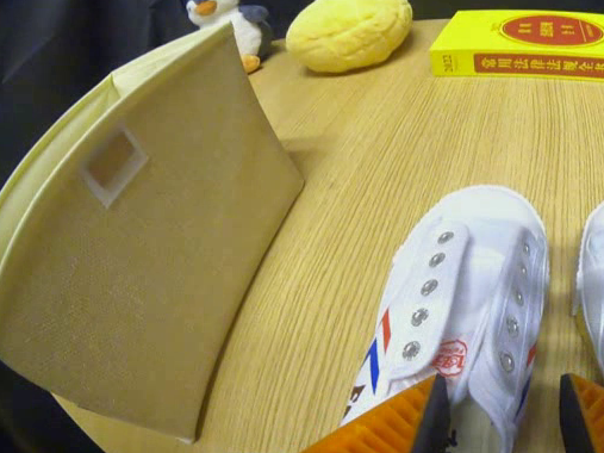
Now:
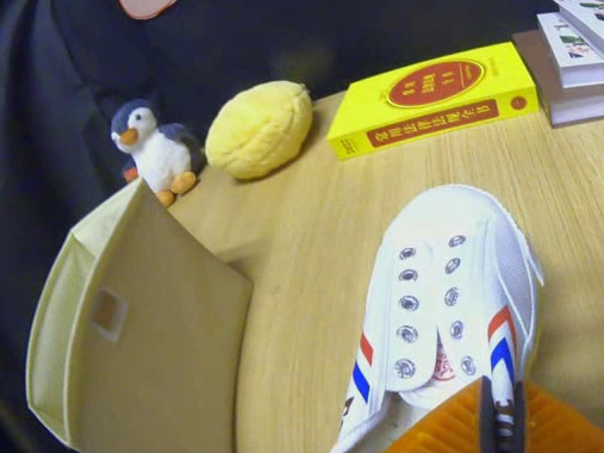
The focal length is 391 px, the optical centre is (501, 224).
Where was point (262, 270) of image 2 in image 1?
[319, 165]
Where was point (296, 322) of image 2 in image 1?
[345, 231]
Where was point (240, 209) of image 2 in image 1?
[302, 101]
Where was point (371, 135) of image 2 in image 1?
[477, 58]
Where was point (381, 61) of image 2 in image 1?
[495, 0]
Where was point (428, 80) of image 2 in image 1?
[546, 26]
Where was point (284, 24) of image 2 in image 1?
out of view
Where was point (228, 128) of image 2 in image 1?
[323, 13]
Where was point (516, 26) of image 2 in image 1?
out of view
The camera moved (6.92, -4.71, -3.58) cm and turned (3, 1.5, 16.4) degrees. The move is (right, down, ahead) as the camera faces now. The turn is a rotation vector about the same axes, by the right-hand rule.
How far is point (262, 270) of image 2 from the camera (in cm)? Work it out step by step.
In image 1: (319, 165)
Lens distortion: too large to triangulate
Depth by eye ≈ 36.0 cm
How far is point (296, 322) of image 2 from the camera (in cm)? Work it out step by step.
In image 1: (345, 231)
Lens distortion: too large to triangulate
Depth by eye ≈ 30.5 cm
